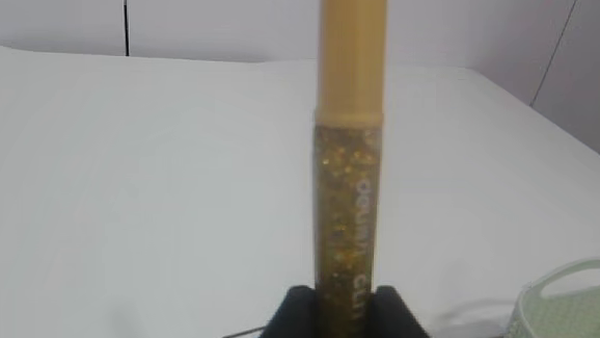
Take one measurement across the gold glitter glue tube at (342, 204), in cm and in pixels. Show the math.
Physical size ≈ 1.2 cm
Opposite edges: (315, 203), (375, 206)
Apparent size = sqrt((375 - 315)^2 + (206 - 203)^2) = 60 px
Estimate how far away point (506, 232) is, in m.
0.525
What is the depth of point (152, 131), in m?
0.571
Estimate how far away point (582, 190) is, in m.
0.633
